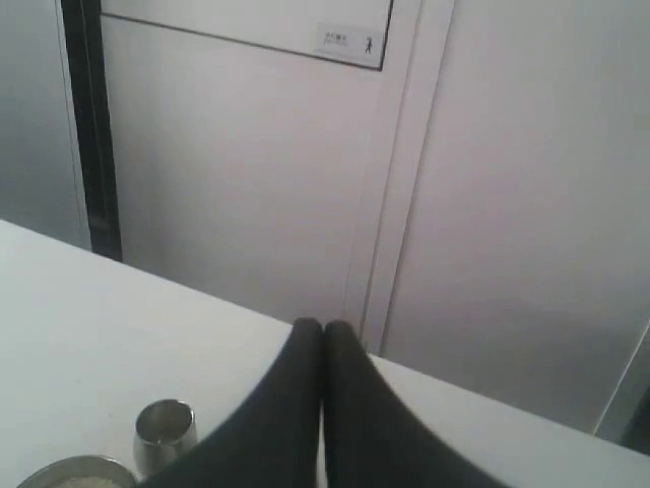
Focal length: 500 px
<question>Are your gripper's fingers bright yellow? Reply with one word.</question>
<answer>No</answer>
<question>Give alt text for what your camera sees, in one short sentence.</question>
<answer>A dark gripper over a white table holding a metal cup and a round metal container, with pale panels behind.</answer>
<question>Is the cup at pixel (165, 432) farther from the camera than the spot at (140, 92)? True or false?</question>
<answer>False.</answer>
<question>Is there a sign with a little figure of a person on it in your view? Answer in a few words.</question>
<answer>Yes, near the top.</answer>
